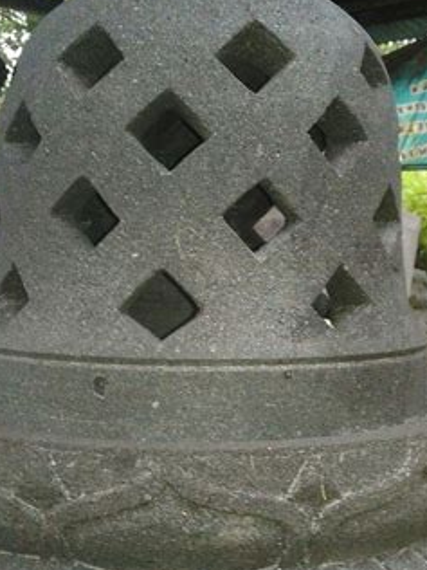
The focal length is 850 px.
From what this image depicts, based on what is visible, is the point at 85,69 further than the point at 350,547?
Yes

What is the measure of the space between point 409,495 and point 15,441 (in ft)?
2.27

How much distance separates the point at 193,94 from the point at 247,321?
0.44 m

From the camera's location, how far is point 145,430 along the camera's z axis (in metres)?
1.49

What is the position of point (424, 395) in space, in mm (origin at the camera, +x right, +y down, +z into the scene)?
(443, 233, 1787)

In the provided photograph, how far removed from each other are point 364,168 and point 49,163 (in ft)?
2.08

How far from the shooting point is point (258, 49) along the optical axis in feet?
5.53

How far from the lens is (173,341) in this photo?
60.0 inches

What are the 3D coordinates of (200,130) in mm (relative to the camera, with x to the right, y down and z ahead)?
(-24, -293, 1600)

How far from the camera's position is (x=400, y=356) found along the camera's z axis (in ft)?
5.52

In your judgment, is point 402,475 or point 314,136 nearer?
point 402,475

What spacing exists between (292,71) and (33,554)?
1.01m

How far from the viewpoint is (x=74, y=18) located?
1714mm

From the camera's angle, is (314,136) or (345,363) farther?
(314,136)

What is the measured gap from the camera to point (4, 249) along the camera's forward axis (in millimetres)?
1775

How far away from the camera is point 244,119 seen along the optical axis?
159cm

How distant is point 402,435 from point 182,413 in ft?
1.29

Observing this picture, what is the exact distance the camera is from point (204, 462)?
139 cm

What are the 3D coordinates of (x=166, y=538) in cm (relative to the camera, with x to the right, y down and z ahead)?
(-8, 41, 138)

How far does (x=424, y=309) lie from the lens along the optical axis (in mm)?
4355

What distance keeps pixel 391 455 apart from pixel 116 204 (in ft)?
2.22
